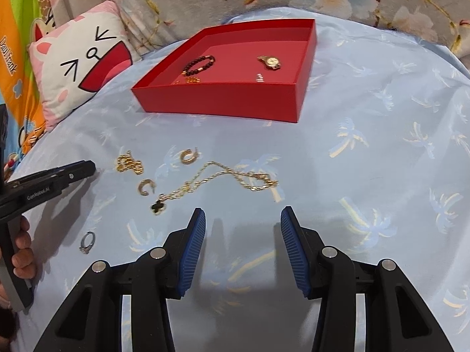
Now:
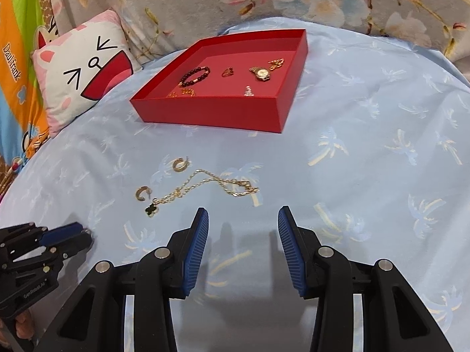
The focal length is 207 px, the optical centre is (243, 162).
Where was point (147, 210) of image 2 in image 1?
[153, 208]
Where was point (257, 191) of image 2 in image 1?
[277, 185]
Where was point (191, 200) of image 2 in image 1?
[203, 195]
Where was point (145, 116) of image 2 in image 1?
[147, 106]
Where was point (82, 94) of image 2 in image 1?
[79, 86]
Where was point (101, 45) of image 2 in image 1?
[99, 35]
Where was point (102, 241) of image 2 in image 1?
[103, 241]
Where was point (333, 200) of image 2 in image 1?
[358, 193]
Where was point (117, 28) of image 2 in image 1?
[116, 19]
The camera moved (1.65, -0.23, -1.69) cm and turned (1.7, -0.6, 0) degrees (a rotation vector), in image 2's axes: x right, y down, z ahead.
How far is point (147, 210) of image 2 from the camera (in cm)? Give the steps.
Match in image 1: (153, 208)
Lens distortion: too large to triangulate
Depth by eye ≈ 18.5 cm
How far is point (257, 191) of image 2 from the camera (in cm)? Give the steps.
Match in image 1: (277, 185)
Lens distortion: small
Corrected for the turn = (277, 185) rotated by (-1.7, 0.6, 0) degrees = (279, 191)
Shift in x = 279 − 257 = 22 px
Pixels from centre = 279 − 243 = 36 px
Depth = (focal length × move right − pixels from centre × move ahead) / shift = (207 × 1.65 − 36 × (-1.69)) / 22 = (341.55 − (-60.84)) / 22 = 402.39 / 22 = 18.3 cm
